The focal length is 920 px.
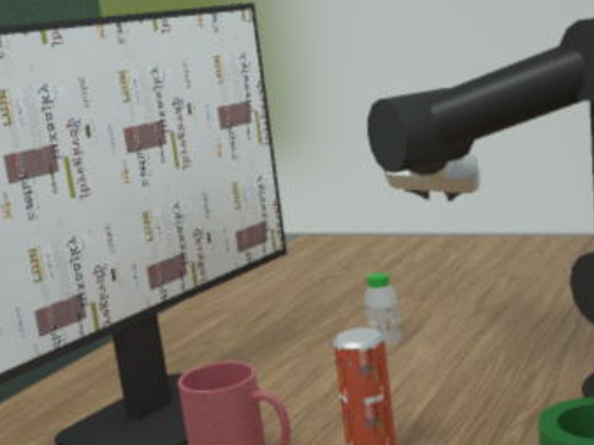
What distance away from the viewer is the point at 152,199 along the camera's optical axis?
1.113 metres

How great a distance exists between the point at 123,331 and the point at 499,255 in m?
0.812

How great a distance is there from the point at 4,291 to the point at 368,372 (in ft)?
1.249

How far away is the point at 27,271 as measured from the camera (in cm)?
97.1

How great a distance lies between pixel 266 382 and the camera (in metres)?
1.216

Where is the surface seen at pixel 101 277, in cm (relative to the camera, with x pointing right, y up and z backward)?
(-22.3, -6.2, -105.2)

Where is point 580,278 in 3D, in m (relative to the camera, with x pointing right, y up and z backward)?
(0.298, -0.059, -0.968)

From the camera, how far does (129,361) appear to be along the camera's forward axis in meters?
1.107

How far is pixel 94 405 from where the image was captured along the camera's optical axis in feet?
3.981

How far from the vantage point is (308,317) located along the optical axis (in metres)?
1.461

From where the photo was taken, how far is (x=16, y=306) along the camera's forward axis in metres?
0.962

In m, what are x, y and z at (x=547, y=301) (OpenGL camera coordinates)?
(0.378, -0.119, -1.391)

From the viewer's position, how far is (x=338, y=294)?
1561 millimetres

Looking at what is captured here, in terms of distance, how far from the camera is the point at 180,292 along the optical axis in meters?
1.156

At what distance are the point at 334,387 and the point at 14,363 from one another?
40.4cm
